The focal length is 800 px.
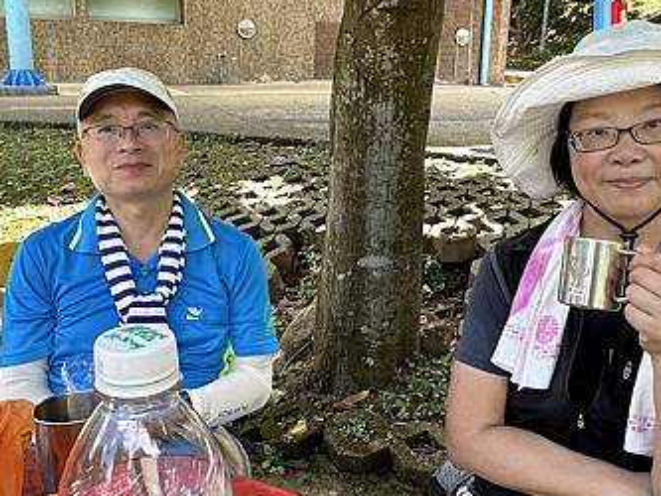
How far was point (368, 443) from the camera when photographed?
2.87 m

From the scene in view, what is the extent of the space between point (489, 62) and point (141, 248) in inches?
547

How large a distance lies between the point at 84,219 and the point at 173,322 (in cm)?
35

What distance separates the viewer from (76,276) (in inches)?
78.8

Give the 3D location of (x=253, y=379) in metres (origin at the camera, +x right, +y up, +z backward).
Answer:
(-0.20, -0.34, -2.04)

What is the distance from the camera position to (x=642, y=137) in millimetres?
1526

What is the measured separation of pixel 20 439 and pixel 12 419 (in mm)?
26

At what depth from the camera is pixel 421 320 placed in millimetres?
3575

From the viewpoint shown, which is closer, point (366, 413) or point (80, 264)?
point (80, 264)

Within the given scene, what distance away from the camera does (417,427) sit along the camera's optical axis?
9.66ft

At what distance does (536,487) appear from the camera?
156cm

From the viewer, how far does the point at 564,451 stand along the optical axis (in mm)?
1568

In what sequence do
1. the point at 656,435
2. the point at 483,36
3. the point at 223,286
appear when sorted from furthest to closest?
the point at 483,36, the point at 223,286, the point at 656,435

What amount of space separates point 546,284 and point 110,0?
11.9m

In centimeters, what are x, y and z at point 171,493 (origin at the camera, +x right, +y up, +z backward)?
(-18, -28, -92)

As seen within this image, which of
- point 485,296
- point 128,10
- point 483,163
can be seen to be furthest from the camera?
point 128,10

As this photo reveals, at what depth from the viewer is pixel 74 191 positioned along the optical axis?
559 cm

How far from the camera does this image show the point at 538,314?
1627 mm

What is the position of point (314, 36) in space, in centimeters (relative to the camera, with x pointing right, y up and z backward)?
(-26, 356, -1348)

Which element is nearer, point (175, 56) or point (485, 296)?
point (485, 296)

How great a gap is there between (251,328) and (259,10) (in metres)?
11.6

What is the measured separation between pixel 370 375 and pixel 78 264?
4.75 ft

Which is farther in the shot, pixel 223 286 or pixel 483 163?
pixel 483 163
